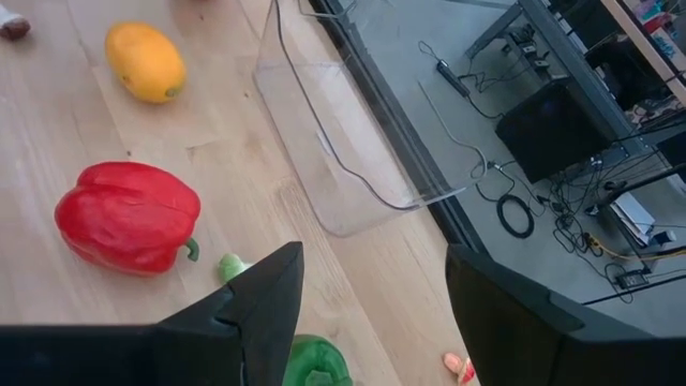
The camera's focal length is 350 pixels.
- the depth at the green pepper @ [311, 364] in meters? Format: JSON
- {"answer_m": 0.23}
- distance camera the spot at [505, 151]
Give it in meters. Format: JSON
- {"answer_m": 2.33}
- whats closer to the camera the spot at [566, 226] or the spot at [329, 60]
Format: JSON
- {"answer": "spot at [329, 60]"}
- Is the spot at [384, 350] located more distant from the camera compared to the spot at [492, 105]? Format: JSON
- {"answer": false}
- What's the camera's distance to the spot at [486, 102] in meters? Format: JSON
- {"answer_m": 2.48}
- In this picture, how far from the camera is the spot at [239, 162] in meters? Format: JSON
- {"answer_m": 0.35}
